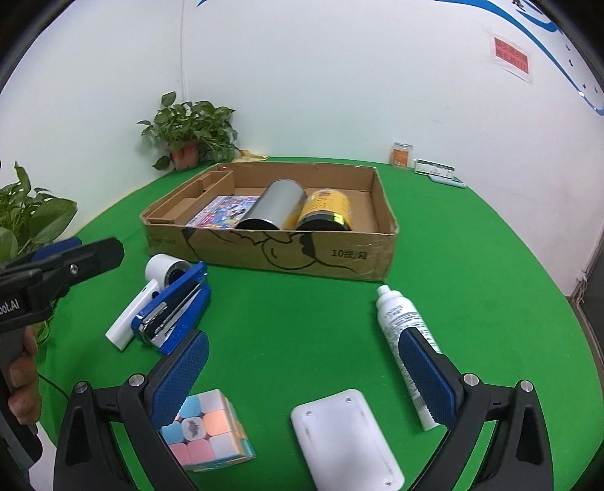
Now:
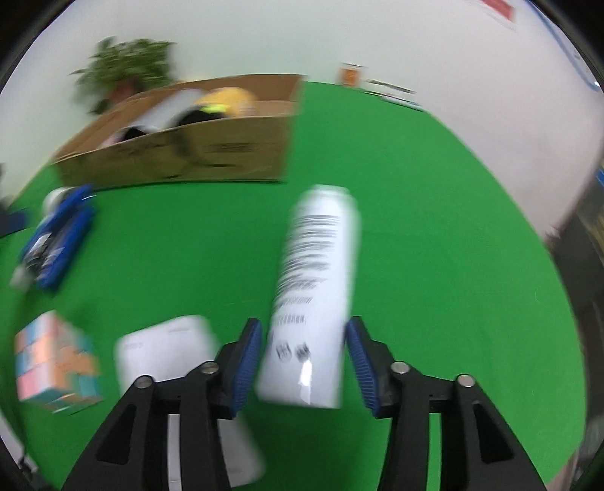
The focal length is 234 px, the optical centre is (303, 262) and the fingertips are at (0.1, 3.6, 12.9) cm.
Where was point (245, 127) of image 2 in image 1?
[366, 240]
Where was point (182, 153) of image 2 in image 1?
[306, 252]
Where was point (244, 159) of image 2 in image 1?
[359, 264]
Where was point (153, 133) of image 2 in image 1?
[281, 231]
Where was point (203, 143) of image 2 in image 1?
[328, 248]
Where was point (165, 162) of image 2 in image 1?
[288, 256]
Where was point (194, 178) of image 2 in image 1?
[312, 272]
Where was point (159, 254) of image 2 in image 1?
[297, 338]
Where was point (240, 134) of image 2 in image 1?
[361, 245]
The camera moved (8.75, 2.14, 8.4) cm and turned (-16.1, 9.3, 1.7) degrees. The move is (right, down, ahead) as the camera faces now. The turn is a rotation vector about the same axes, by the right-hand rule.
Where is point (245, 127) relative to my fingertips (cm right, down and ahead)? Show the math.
In image 1: (366, 240)
Lens distortion: too large to triangulate
Depth ≈ 19.6 cm
Right of the camera ≈ -5.7 cm
Down from the camera ≈ -13.2 cm
Offset = (right, down, depth) - fingertips = (-5.7, -13.2, 19.6) - (0.1, 3.6, 12.9) = (-5.8, -16.8, 6.7) cm
Would the fingertips close on that exact spot? no
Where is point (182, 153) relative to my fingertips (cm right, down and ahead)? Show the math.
In image 1: (306, 252)
Lens distortion: too large to triangulate
Depth ≈ 21.3 cm
Right of the camera ≈ -13.5 cm
Down from the camera ≈ -12.1 cm
Offset = (right, down, depth) - fingertips = (-13.5, -12.1, 21.3) - (0.1, 3.6, 12.9) = (-13.6, -15.7, 8.4) cm
Would the fingertips close on that exact spot? no
